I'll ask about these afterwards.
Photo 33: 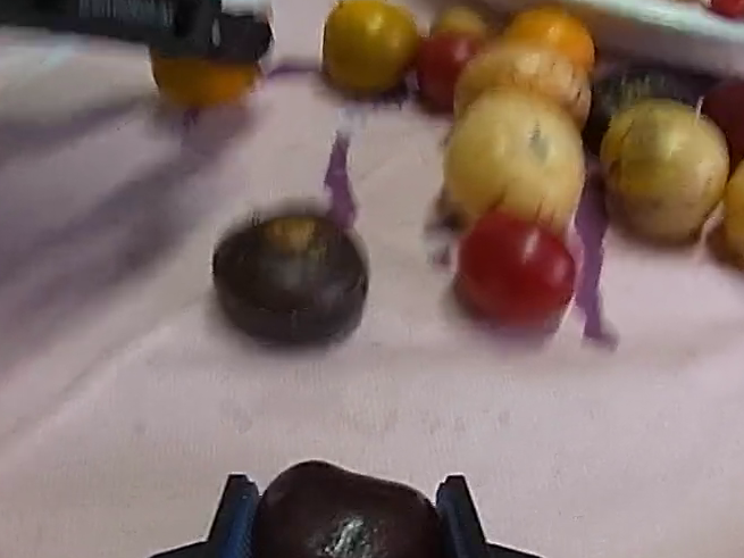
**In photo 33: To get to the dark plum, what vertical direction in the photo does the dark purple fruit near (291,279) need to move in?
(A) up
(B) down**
(B)

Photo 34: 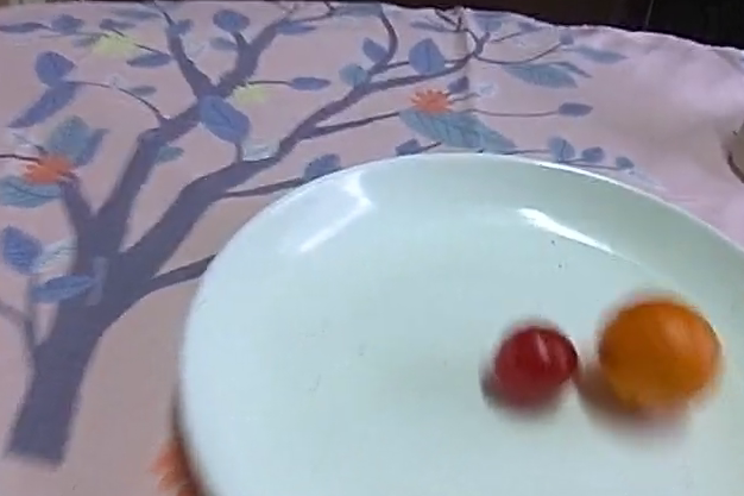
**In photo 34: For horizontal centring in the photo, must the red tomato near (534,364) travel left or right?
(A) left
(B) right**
(A)

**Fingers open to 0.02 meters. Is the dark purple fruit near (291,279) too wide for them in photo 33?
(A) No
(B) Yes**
(B)

